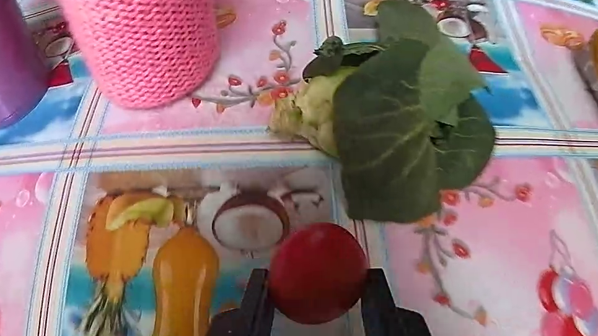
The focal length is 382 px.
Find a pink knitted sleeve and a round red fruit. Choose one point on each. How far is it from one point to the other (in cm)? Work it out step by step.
Pink knitted sleeve: pixel (134, 11), depth ≈ 13.9 cm
Round red fruit: pixel (318, 275), depth ≈ 10.4 cm
Offset across the image ≈ 12.6 cm
Depth offset = 13.9 - 10.4 = 3.5 cm
Distance = √(offset across the image² + depth offset²) = √(12.6² + 3.5²) = 13.1 cm
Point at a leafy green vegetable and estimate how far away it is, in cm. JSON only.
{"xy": [401, 129], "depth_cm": 14.8}
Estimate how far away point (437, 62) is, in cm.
17.1
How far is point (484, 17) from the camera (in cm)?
25.4
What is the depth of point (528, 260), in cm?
16.2
